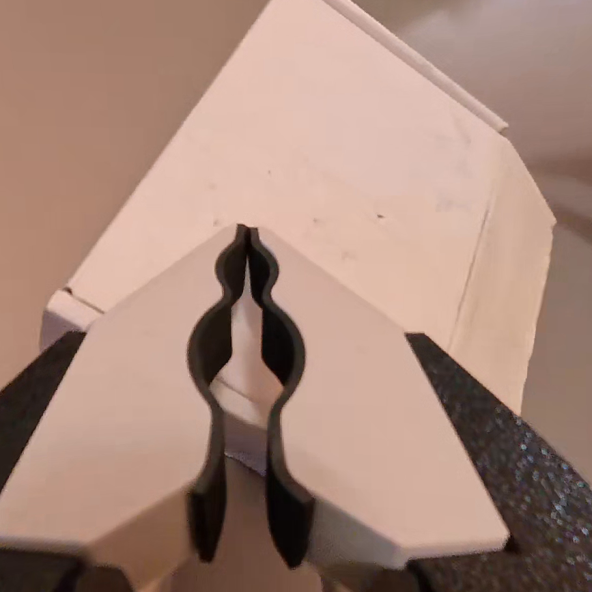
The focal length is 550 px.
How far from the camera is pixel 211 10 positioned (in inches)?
9.65

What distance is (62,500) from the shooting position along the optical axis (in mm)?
66

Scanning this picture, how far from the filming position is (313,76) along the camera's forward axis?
186mm

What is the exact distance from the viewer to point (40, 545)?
62 mm

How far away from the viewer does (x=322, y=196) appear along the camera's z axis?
0.170 meters

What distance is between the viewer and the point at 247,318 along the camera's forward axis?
0.479 ft

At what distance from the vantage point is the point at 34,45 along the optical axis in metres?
0.198
